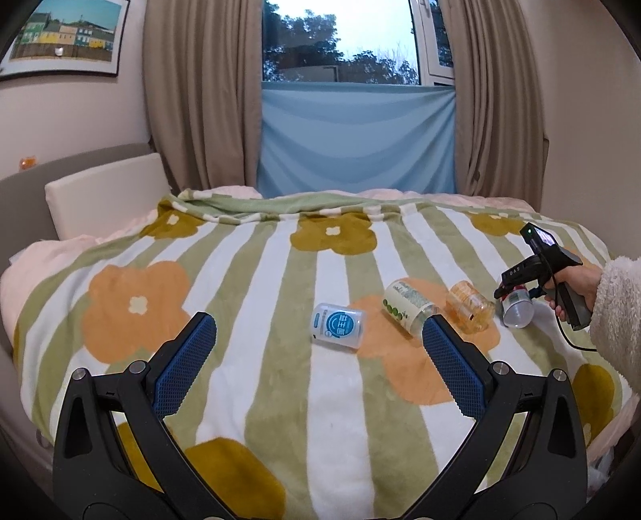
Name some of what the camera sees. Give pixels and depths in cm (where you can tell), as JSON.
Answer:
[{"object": "red-label cup", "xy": [517, 306], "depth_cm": 33.5}, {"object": "green-label cup", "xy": [407, 306], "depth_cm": 39.5}, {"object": "orange cup", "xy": [469, 308], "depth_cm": 37.1}, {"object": "fluffy sleeve", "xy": [615, 304]}, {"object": "blue-label cup", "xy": [339, 328], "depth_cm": 36.7}]

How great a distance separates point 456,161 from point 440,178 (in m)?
0.161

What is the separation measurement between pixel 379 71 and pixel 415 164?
57.2cm

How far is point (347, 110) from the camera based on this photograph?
1.141 m

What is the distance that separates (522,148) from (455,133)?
1.364 feet

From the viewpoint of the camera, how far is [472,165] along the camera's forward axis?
104.4cm

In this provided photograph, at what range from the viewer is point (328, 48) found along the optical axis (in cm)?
105.8

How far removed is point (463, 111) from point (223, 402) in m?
1.404

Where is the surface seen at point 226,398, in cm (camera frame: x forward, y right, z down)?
(28.3, -13.1, 20.7)

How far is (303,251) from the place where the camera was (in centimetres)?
68.9

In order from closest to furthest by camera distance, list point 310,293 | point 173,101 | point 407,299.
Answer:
point 407,299, point 310,293, point 173,101

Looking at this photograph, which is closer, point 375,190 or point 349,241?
point 349,241

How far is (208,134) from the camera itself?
39.07 inches

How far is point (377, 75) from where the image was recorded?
3.627ft

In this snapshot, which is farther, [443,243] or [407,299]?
[443,243]

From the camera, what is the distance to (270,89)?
1094 millimetres

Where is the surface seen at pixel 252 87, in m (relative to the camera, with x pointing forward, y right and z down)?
(0.995, -0.330, -0.791)

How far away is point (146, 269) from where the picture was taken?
0.519 m
